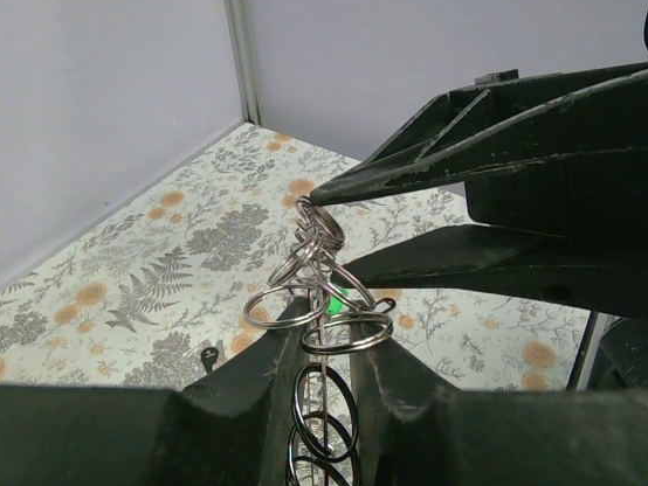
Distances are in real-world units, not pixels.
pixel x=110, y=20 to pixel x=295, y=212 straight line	0.384 meters
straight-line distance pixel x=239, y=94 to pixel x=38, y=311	0.561 meters
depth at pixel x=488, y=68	0.663 meters
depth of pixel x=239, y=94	0.947 meters
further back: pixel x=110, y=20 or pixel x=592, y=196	pixel x=110, y=20
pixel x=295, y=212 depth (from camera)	0.741 meters
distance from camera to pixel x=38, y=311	0.616 meters
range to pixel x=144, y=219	0.744 meters
